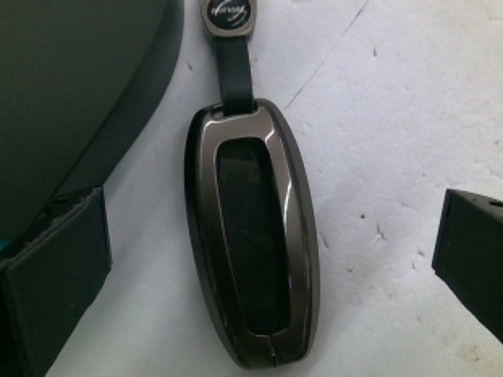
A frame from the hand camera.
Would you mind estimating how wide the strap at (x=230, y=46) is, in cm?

1

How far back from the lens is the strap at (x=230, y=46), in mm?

125

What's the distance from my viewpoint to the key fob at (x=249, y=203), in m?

0.11

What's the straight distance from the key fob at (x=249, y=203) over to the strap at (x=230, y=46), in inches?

2

